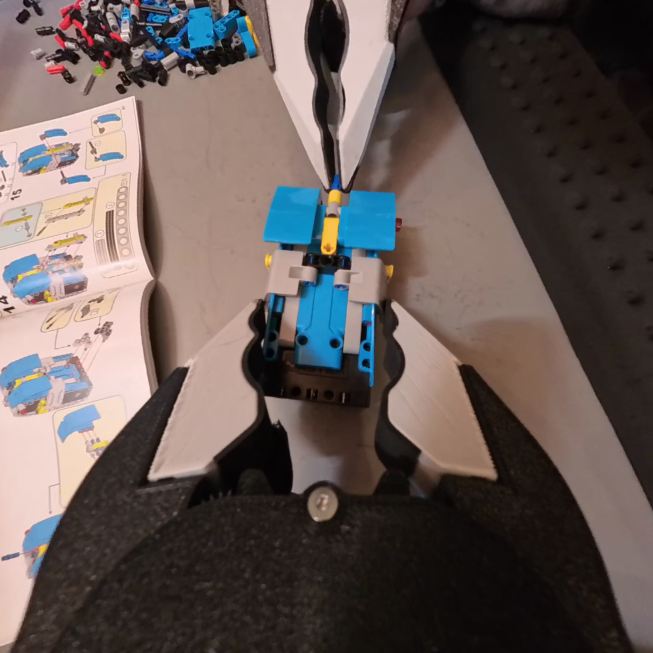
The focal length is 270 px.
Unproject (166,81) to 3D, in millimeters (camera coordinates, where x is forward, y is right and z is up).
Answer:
(251, -147, 225)

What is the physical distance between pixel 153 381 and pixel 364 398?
4.96 inches

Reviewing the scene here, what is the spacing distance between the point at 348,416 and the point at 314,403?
21 mm

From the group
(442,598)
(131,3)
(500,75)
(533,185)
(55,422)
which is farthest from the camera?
(131,3)

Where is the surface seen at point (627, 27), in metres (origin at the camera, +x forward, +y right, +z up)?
(0.229, 0.252, 0.250)

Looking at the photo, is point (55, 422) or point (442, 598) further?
point (55, 422)

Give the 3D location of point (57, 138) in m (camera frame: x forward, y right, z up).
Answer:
(0.235, -0.231, 0.161)

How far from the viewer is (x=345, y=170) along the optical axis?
152mm

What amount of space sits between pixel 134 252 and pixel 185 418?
6.58 inches

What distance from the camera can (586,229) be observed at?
0.544ft

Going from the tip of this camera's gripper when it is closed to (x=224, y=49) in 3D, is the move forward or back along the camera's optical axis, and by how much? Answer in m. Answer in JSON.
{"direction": "forward", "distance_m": 0.096}

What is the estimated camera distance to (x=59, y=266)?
18.5 cm

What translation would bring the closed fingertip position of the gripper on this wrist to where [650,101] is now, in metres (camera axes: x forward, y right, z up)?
(0.059, 0.251, 0.159)

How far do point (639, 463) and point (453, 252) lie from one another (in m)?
0.15

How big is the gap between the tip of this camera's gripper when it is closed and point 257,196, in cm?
11.6

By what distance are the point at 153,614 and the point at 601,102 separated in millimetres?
332

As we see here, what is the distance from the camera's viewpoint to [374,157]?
0.705 ft

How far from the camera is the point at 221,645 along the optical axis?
3.7cm

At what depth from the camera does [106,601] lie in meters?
0.04

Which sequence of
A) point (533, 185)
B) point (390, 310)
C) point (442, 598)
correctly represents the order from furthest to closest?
point (533, 185), point (390, 310), point (442, 598)

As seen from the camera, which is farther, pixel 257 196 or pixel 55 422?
pixel 257 196

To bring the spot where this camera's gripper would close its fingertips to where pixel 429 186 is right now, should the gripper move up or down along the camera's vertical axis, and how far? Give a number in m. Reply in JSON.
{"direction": "up", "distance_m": 0.090}

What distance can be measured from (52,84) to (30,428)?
1.038 ft

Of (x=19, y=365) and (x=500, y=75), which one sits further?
(x=500, y=75)

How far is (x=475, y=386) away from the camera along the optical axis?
0.08 m

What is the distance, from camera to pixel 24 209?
20.6 cm

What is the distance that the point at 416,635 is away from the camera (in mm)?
38
